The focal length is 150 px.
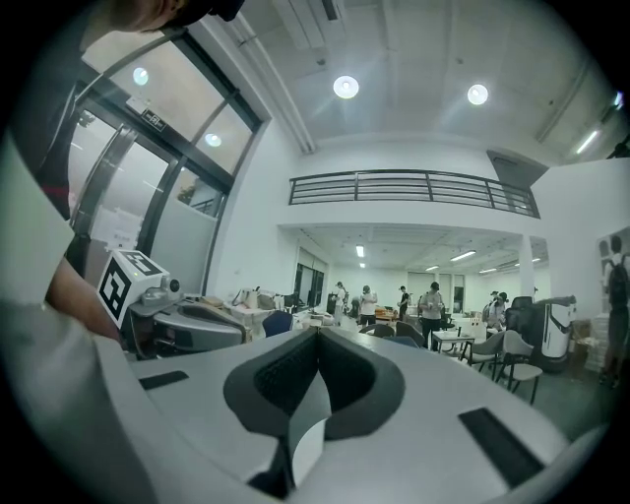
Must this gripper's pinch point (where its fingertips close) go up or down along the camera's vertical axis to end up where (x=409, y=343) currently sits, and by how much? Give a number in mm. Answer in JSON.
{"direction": "down", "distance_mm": 770}

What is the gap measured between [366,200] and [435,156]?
2.603 m

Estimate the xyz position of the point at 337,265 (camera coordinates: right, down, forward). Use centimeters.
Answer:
(92.9, 70.6, 724.8)

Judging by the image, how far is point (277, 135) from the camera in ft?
10.445

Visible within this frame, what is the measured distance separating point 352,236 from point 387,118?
3492 mm

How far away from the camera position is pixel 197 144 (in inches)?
71.00

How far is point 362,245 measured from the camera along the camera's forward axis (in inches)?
161.81

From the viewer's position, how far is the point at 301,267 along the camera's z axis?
5.494 meters

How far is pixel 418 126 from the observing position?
288.8 centimetres

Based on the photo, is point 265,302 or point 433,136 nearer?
point 265,302

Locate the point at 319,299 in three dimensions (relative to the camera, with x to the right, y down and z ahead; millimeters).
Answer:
(55, 2283, 6760)

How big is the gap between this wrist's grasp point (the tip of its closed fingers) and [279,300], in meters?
2.659

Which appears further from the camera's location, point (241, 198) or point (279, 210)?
point (279, 210)

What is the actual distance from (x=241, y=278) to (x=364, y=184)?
132.19 inches

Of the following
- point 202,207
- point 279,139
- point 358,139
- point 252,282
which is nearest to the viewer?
point 202,207

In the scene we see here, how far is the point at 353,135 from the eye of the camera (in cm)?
364.2

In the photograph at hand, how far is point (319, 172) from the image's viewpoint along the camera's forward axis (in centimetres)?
383.5

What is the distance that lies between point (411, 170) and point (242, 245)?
162.10 inches

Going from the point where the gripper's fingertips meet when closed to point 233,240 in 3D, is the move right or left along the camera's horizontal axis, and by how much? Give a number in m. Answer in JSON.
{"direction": "left", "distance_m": 1.474}

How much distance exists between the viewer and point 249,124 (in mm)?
2755

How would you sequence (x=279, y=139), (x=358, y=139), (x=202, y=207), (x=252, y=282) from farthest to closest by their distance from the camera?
1. (x=358, y=139)
2. (x=279, y=139)
3. (x=252, y=282)
4. (x=202, y=207)

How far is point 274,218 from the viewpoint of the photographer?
3411 mm

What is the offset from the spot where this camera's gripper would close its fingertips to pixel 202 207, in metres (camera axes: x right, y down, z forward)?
(-2.046, -0.829, 2.086)

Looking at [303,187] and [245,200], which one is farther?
[303,187]

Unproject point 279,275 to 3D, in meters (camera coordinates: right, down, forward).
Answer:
(-1.004, 0.621, 3.717)

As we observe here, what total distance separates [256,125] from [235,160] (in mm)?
1281

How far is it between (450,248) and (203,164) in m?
6.864
